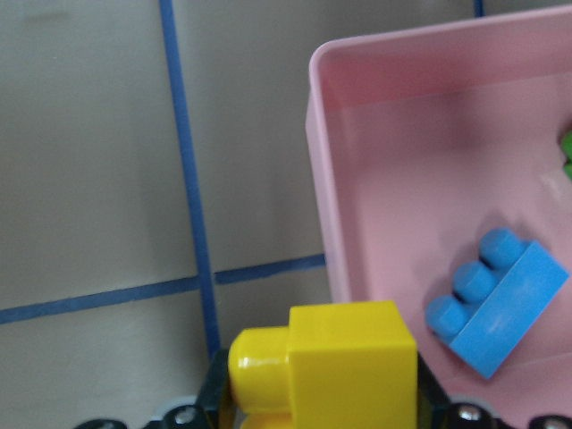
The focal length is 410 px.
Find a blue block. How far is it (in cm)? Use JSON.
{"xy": [505, 290], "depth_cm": 29.5}
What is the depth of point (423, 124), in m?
0.327
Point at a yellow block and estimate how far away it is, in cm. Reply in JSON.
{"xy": [336, 370], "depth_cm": 13.3}
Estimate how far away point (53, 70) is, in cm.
31.1
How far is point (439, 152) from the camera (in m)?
0.327
